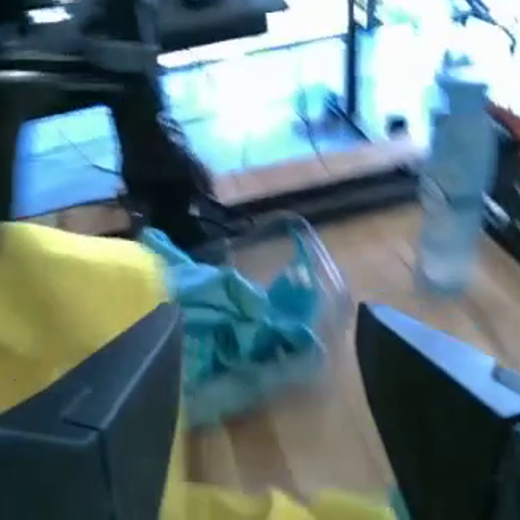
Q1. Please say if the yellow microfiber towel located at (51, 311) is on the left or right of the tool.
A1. For the yellow microfiber towel located at (51, 311), it's left.

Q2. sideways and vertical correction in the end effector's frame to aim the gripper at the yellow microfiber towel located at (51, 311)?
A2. The in-plane displacement from the gripper axis to the yellow microfiber towel located at (51, 311) amounts to 3.2 inches left and 1.8 inches down.

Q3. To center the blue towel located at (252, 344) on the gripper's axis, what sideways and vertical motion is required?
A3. The alignment correction needed for the blue towel located at (252, 344) in the gripper frame is 0.4 inches right and 7.5 inches down.

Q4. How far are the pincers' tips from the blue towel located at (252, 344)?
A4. Around 13.8 inches, I'd say.

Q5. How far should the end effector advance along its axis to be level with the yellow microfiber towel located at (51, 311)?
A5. 3.5 inches or so.

